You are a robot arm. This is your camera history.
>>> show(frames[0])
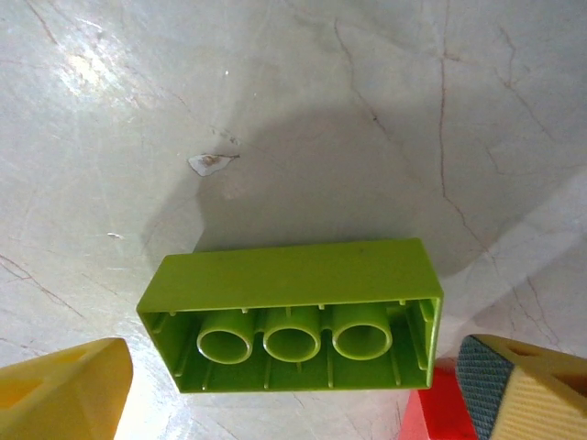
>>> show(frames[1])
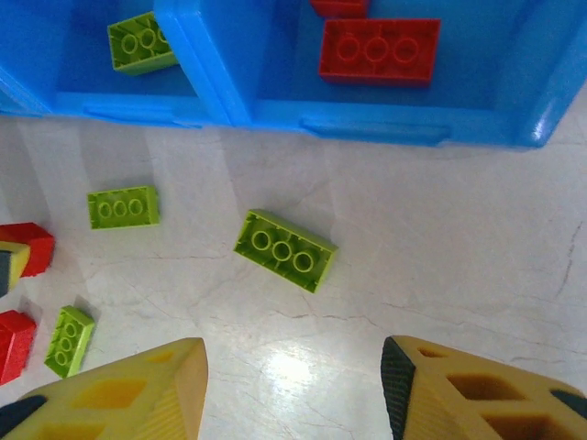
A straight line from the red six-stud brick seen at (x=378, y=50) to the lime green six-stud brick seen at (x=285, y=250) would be 14 cm long.
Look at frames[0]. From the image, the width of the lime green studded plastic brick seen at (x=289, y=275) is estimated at 4 cm.
